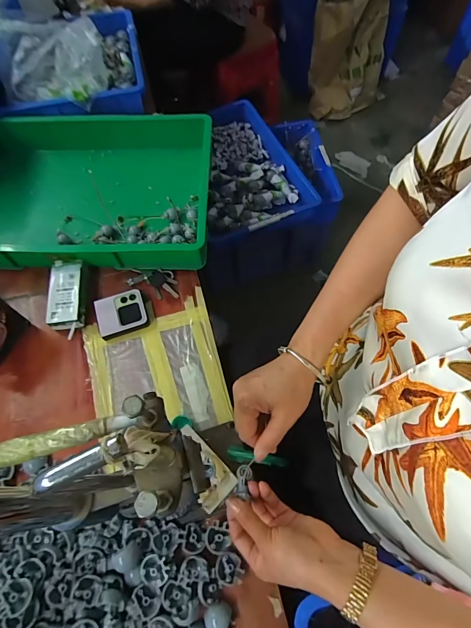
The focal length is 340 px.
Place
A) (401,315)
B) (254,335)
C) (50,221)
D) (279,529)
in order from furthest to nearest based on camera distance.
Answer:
1. (254,335)
2. (50,221)
3. (279,529)
4. (401,315)

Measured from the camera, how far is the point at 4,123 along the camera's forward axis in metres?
0.841

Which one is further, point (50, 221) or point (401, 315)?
point (50, 221)

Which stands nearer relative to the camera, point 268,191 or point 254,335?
point 268,191

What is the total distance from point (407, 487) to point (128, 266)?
0.608m

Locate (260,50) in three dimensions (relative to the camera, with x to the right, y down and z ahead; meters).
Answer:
(0.117, -1.245, 1.624)

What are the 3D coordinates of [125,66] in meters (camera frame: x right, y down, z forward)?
(-0.332, -0.748, 1.041)

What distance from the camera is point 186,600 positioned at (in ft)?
1.491

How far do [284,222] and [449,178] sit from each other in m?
0.800

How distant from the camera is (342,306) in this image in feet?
1.180

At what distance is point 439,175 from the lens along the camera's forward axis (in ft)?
0.967

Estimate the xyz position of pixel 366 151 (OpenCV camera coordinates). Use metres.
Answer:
(0.781, -0.965, 2.044)

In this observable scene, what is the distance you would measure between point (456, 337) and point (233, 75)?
6.126 ft

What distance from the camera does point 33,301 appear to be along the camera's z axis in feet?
2.293

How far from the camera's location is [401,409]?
0.244 meters

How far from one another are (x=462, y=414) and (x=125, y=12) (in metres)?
1.455

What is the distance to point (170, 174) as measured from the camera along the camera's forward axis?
83.8 centimetres

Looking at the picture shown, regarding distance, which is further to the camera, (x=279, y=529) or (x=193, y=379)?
(x=193, y=379)

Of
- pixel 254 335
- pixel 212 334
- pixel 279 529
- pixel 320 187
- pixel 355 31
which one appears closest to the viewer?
pixel 279 529

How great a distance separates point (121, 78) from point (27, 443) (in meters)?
1.065

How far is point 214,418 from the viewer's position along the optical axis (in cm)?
57.1

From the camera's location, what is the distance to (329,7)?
182.2 centimetres

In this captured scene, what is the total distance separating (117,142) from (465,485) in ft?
3.094
